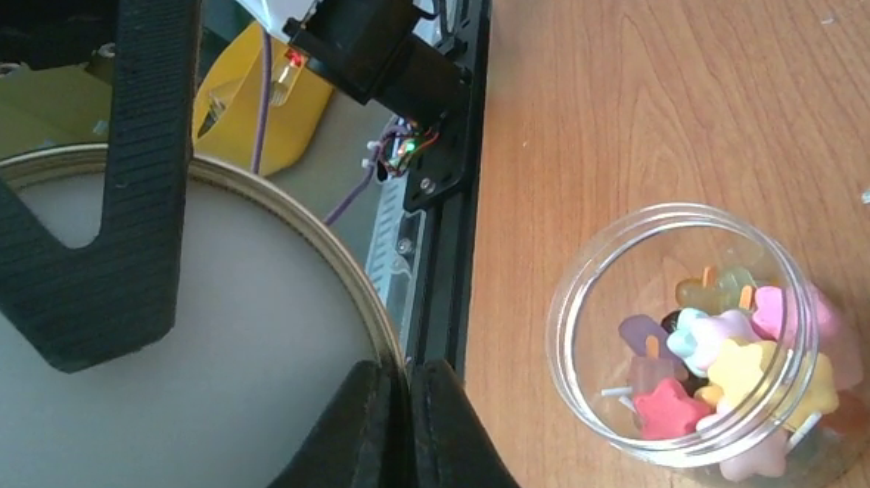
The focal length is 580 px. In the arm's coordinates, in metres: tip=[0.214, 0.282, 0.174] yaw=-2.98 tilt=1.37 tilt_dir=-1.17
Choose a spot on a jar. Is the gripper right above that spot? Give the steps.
Jar: pixel (767, 435)
Going straight down, the gripper lands at: (405, 395)
Gap right in the image: about 0.015 m
Gap up in the image: about 0.022 m, after correcting for the viewing angle (in raw pixels, the point is below the landing spot)
Image right, in the arm's axes = (cos(yaw), sin(yaw)) = (cos(-2.98), sin(-2.98)) = (-0.987, -0.161)
Image up, in the arm's axes = (-sin(yaw), cos(yaw)) = (0.161, -0.987)
Move = gap right * image right + gap up * image up = 0.015 * (-0.987, -0.161) + 0.022 * (0.161, -0.987) = (-0.011, -0.024) m
New position = tip + move = (0.214, 0.282) + (-0.011, -0.024) = (0.203, 0.258) m
Distance to move = sqrt((-0.011)^2 + (-0.024)^2) = 0.026 m
Lined up (within 0.02 m)? 0.026 >= 0.02, so no
